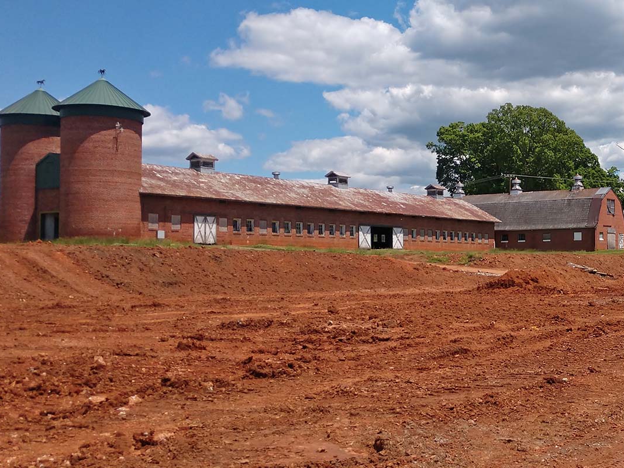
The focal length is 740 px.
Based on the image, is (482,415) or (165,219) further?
(165,219)

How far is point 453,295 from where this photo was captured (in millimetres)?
25164

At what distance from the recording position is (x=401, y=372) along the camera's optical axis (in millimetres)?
11622

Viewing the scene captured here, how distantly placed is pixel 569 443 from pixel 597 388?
105 inches

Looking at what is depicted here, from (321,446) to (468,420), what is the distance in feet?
6.50

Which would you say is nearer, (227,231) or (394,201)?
(227,231)

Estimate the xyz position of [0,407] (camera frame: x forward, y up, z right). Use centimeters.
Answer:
(914, -213, -382)

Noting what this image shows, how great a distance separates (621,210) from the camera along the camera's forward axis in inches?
2781

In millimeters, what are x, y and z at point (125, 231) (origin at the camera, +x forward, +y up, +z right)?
(39208, 107, -9829)

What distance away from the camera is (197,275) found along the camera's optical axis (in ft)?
92.8

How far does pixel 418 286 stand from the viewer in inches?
1261

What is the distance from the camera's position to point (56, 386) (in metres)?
10.1

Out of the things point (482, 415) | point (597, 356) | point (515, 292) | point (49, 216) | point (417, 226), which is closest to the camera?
point (482, 415)

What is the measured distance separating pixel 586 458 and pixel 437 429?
1.62 meters

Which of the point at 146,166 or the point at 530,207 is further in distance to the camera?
the point at 530,207

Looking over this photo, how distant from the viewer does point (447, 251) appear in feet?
167

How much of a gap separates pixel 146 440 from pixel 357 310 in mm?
12483

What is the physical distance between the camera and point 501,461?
727 cm

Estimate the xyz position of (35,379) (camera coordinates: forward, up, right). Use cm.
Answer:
(1035, -202, -384)

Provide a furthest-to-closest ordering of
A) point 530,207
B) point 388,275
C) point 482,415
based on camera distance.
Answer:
point 530,207 > point 388,275 > point 482,415

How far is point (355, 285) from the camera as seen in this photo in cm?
3120

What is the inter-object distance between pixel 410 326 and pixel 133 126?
2706 cm

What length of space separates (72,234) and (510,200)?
47195 mm
